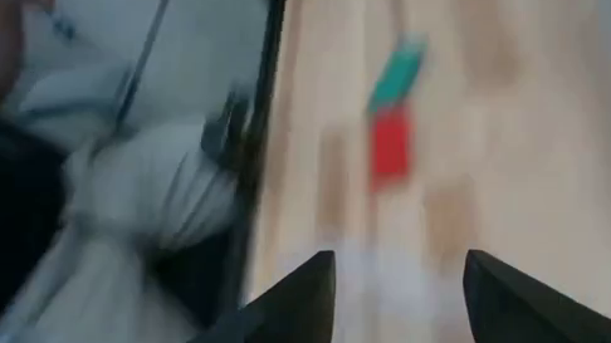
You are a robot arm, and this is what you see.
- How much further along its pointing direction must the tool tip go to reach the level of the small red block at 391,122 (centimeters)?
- 23.2cm or so.
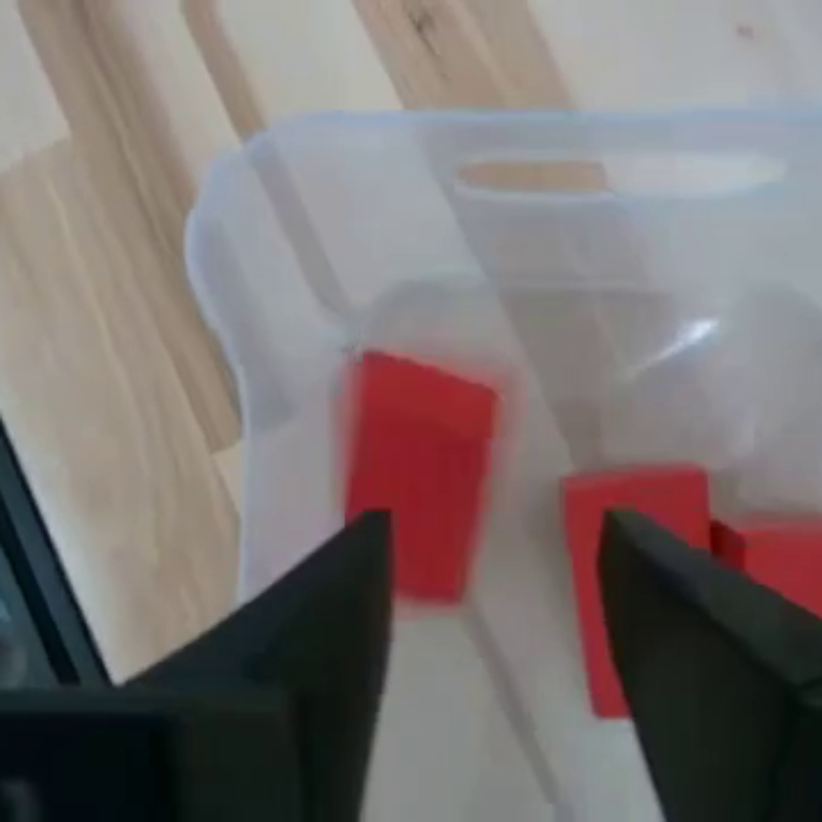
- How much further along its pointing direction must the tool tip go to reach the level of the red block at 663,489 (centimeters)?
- 4.0cm or so.
